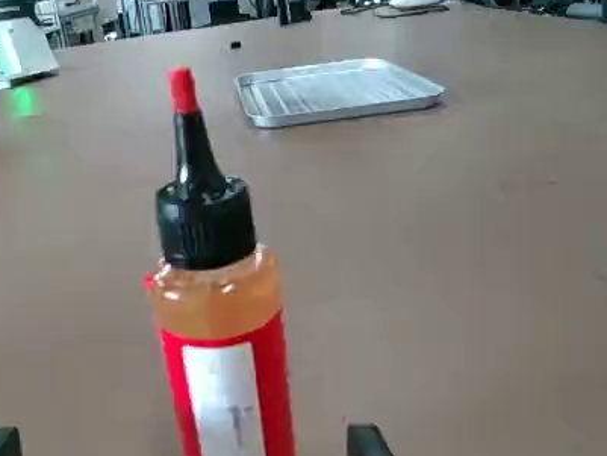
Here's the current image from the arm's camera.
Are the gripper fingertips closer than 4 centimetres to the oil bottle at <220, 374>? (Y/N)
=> Y
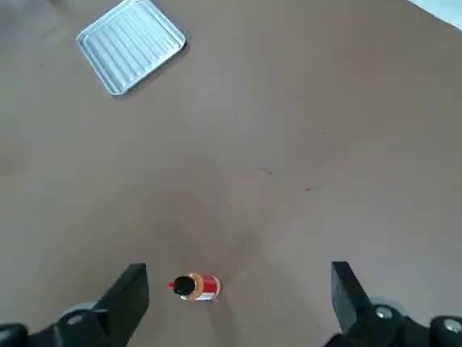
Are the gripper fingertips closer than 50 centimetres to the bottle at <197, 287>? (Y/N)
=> Y
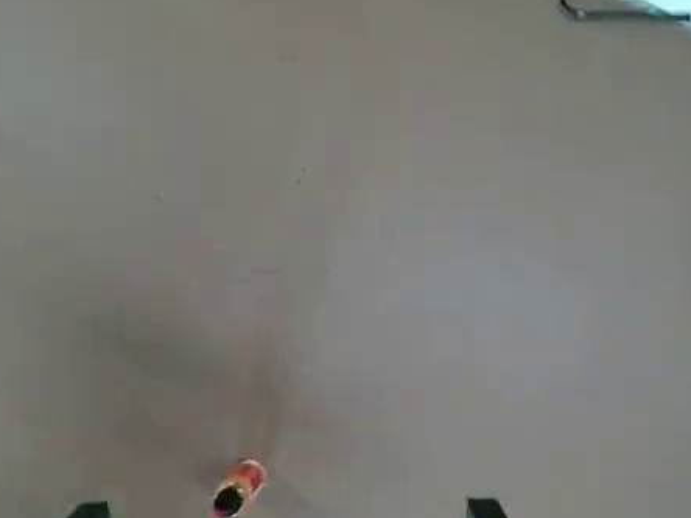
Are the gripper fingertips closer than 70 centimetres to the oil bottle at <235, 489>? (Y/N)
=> Y
